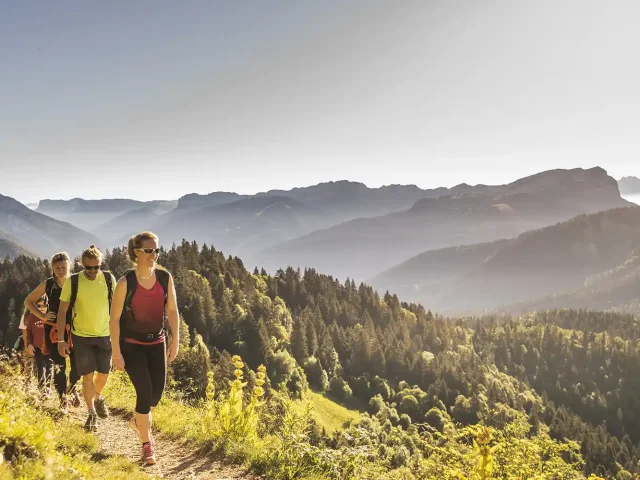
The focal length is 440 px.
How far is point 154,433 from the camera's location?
9656mm

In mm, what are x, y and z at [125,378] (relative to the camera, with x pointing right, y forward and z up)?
(-6310, 14242, -4493)

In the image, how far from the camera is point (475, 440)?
7059 mm

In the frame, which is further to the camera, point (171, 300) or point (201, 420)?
point (201, 420)

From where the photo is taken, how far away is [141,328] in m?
7.12

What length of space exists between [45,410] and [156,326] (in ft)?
11.5

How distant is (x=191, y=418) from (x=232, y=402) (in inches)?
69.7

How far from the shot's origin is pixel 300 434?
8227 mm

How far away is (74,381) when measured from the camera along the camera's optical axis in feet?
32.2

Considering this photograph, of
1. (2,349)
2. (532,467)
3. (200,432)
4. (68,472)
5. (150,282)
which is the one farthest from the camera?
(532,467)

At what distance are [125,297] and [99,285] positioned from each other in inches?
91.6

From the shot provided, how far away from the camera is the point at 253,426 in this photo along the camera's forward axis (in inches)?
357

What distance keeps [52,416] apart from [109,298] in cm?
244

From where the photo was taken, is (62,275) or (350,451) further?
(62,275)

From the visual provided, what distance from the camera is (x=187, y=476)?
7562 millimetres

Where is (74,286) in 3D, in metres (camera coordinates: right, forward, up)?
(-4.89, 8.74, -0.93)

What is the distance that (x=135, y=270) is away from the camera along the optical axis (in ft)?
23.6

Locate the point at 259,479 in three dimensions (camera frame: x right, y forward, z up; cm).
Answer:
(-106, 772, -421)

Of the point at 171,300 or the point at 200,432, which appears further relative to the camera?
the point at 200,432

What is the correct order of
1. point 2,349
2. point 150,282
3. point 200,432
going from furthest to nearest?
point 2,349 → point 200,432 → point 150,282

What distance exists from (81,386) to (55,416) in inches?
135

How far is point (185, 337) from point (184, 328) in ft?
5.32

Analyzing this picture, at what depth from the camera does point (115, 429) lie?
946 cm
